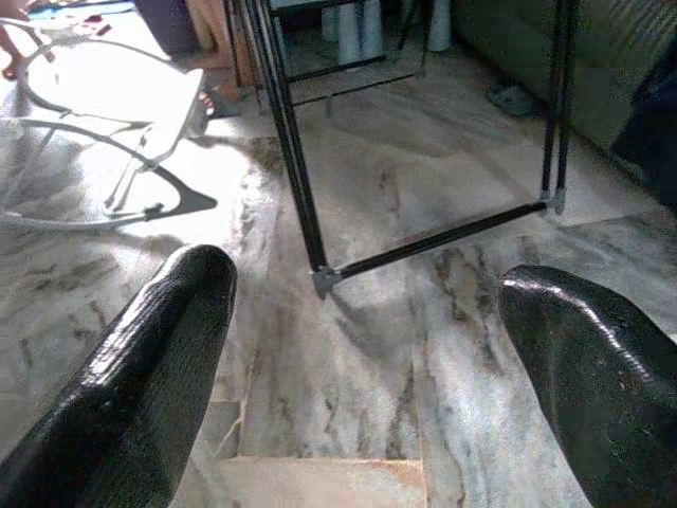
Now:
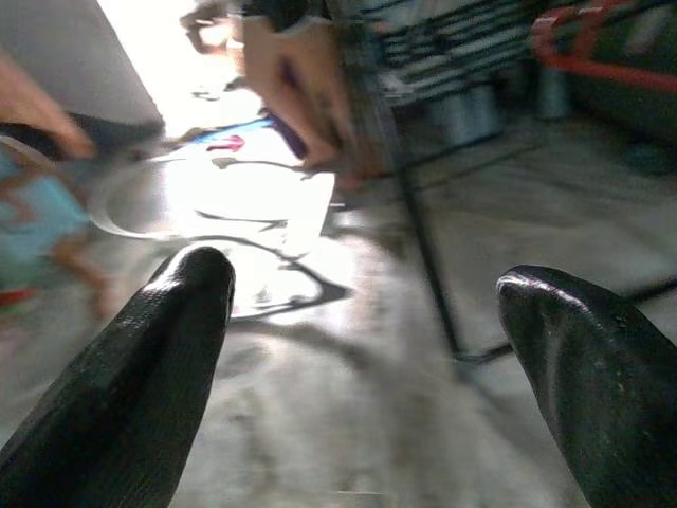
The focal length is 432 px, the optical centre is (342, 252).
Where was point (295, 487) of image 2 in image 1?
hidden
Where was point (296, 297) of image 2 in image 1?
[155, 206]
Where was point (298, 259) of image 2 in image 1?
[160, 163]
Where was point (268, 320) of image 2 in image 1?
[119, 229]
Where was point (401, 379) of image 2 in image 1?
[262, 292]
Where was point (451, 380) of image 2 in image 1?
[310, 293]
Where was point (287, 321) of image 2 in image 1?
[141, 230]
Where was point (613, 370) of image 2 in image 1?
on the gripper
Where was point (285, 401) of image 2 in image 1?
hidden
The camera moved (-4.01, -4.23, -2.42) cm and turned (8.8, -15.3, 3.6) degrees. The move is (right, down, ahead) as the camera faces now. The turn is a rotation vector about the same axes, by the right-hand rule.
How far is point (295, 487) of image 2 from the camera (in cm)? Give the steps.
Same point in image 1: hidden, so can't triangulate
Depth by eye ≈ 78.5 cm
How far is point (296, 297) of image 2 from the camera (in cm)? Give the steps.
Same point in image 1: (155, 206)
Lens distortion: small
With the camera's turn undone = (155, 206) rotated by (-8.8, 15.3, -3.6) degrees = (281, 281)
Disparity in y = 281 - 297 = -16 px
Pixels from centre = 281 - 252 = 29 px
Depth = (focal length × move down - pixels from centre × move ahead) / disparity = (432 × (-4.23) - 29 × (-2.42)) / (-16) = (-1827.36 - (-70.18)) / (-16) = -1757.18 / (-16) = 109.8 cm
